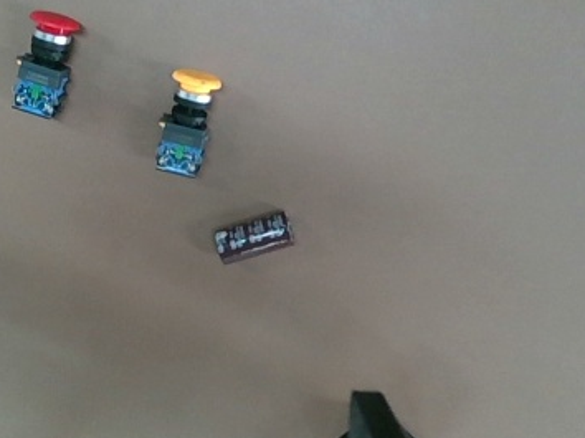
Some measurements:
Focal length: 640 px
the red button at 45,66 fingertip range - 37.5 centimeters
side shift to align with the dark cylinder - right 5.1 centimeters
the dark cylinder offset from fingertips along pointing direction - 35.9 centimeters
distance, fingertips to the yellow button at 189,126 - 35.0 centimeters
